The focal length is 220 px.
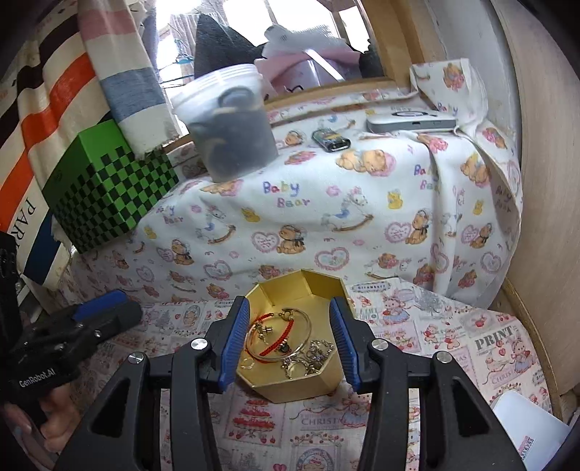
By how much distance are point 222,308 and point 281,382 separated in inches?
6.28

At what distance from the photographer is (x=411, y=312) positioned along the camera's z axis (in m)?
0.192

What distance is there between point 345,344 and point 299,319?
14.4cm

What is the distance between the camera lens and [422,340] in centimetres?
16.6

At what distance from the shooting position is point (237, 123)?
174 mm

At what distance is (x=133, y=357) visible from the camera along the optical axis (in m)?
0.061

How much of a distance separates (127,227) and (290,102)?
262 mm

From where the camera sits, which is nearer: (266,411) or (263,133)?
(266,411)

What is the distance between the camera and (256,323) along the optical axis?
22.7 cm

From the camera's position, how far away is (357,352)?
74 mm

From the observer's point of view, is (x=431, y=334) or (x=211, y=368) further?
(x=431, y=334)

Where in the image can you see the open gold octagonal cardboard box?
(290, 377)

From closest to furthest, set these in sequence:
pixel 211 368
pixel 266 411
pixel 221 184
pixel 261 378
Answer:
pixel 211 368 → pixel 266 411 → pixel 261 378 → pixel 221 184

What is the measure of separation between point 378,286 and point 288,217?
129 mm

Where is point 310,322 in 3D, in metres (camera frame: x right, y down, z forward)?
(0.020, 0.077, 0.209)

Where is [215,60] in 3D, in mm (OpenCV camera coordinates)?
(-183, -451, 383)

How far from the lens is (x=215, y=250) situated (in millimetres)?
236

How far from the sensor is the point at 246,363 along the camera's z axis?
19.3 centimetres
